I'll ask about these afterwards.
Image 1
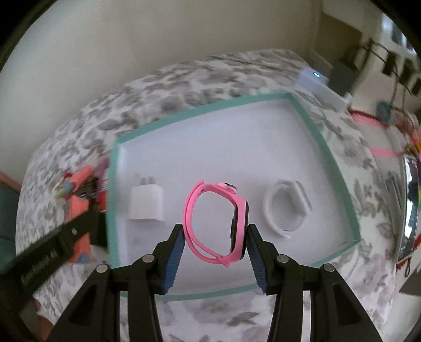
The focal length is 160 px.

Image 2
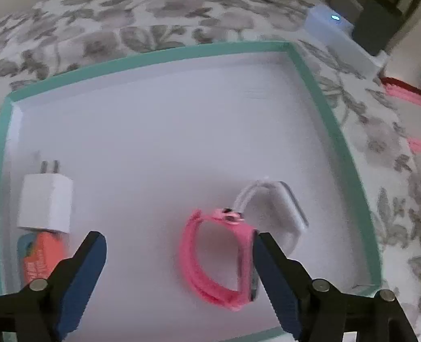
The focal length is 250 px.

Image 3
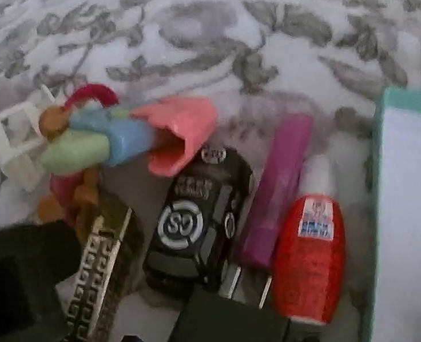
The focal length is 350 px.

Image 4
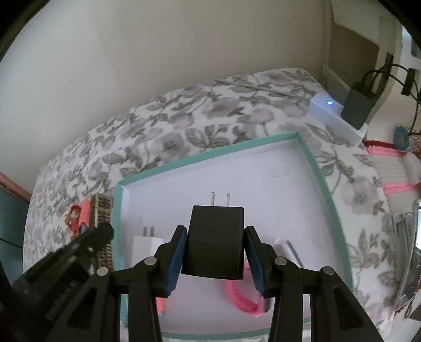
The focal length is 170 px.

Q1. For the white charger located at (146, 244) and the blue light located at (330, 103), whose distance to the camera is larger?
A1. The blue light.

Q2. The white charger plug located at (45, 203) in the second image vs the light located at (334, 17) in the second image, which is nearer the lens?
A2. The white charger plug.

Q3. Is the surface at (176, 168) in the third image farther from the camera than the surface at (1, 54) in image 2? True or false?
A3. False.

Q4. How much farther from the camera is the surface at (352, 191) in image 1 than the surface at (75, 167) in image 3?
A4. 47 mm.

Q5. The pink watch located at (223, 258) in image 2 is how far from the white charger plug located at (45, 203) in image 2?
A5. 133 mm.

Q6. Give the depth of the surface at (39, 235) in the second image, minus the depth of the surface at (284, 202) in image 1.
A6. -34 mm.

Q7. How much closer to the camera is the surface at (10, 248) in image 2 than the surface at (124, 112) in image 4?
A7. 272 mm.

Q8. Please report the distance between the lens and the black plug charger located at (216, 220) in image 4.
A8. 109 mm.

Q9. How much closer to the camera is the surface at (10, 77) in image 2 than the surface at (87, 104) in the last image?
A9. 189 mm.

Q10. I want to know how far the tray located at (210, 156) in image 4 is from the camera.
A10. 231 mm.

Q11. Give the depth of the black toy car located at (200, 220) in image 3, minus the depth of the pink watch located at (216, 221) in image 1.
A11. -50 mm.

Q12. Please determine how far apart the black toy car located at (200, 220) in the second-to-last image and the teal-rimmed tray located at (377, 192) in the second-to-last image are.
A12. 69 mm.

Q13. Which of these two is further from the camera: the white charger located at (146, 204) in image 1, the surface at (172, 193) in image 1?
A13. The surface at (172, 193) in image 1.

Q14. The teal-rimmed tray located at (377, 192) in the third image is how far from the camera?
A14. 125 mm.

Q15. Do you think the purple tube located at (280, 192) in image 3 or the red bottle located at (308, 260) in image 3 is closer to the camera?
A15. The red bottle.

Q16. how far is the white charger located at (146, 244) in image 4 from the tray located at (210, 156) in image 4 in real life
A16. 147 mm.

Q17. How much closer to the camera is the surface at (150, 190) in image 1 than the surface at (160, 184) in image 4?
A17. 72 mm.

